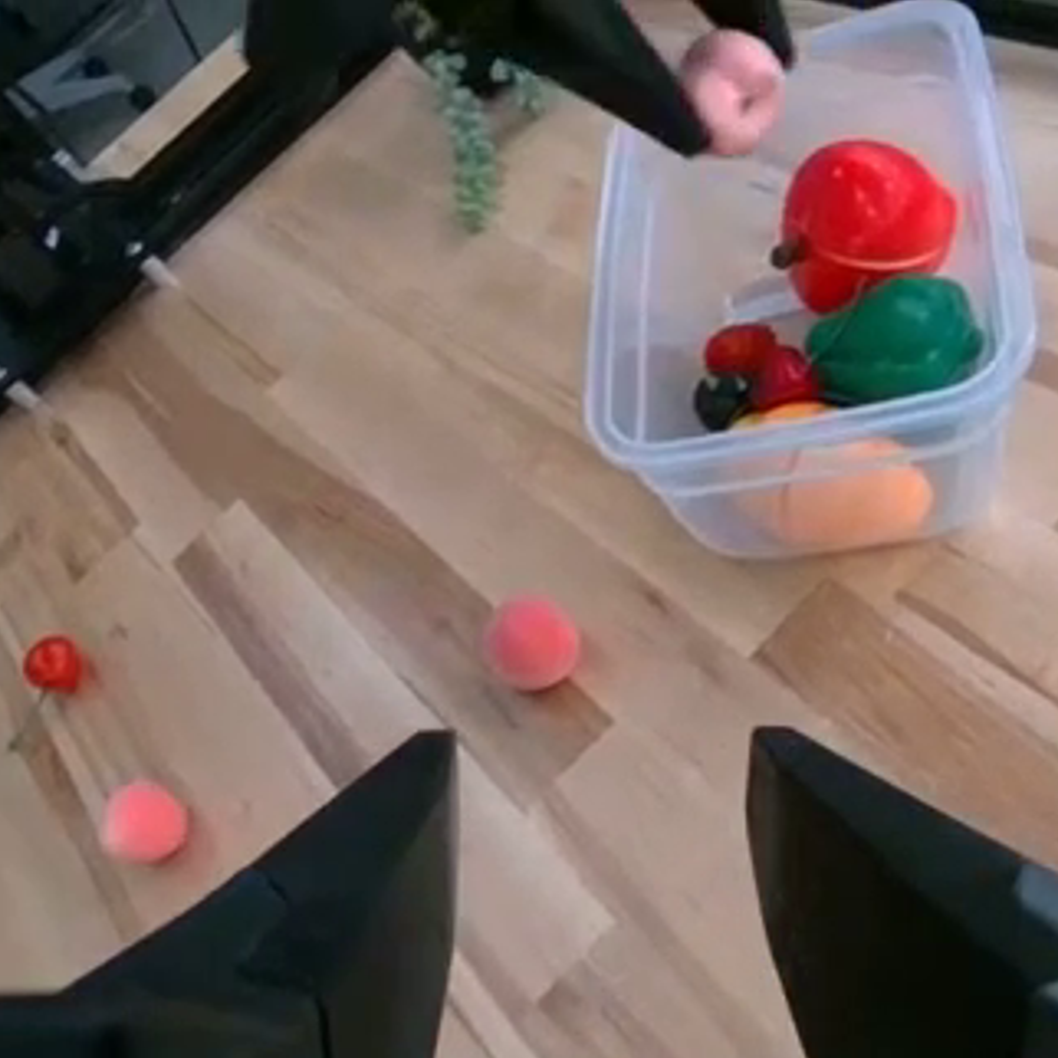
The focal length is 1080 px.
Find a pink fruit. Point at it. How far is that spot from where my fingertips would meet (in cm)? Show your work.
Where the fingertips would meet: at (622, 773), depth ≈ 10.9 cm
Pink fruit: at (533, 645), depth ≈ 36.3 cm
Ahead = object depth − fingertip depth = 36.3 − 10.9 = 25.4 cm
Right of the fingertips ≈ -0.5 cm
Down from the fingertips ≈ 0.0 cm
Distance = √(ahead² + right² + down²) = √(25.4² + (-0.5)² + 0.0²) = 25.4 cm
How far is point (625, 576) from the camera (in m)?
0.387
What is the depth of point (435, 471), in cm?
45.8
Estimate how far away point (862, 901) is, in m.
0.078
